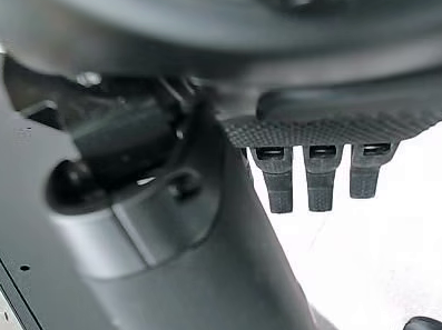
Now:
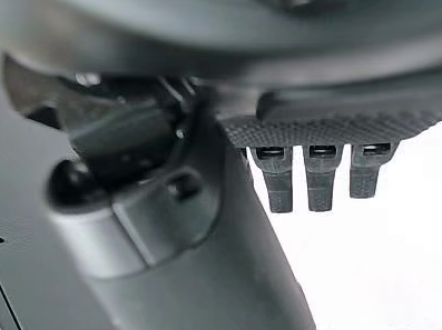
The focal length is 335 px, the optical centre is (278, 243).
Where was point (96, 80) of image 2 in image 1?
on the gripper
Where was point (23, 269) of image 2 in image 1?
[50, 292]
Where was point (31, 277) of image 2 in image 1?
[58, 299]
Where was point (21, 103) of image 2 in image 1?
on the gripper
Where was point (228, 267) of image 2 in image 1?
on the gripper
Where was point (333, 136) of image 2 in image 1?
on the gripper
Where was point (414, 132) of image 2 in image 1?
on the gripper
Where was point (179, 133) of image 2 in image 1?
on the gripper
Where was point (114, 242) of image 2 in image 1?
on the gripper
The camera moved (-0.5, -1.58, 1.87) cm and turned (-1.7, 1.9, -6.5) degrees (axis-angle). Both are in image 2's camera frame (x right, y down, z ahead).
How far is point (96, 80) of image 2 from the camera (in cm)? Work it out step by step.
Same point in image 1: it moves with the camera, so can't triangulate
Estimated depth ~ 5.0 cm
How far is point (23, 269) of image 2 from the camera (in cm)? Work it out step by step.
Same point in image 1: (50, 292)
Lens distortion: small
Corrected for the turn = (50, 292) rotated by (1.7, -1.9, 6.5) degrees = (30, 256)
Shift in y = 256 - 269 = -13 px
Pixels from centre = 256 - 243 = 13 px
Depth = (focal length * move down - pixels from centre * move ahead) / shift = (335 * (-1.58) - 13 * 1.87) / (-13) = (-529.3 - 24.31) / (-13) = -553.61 / (-13) = 42.6 cm
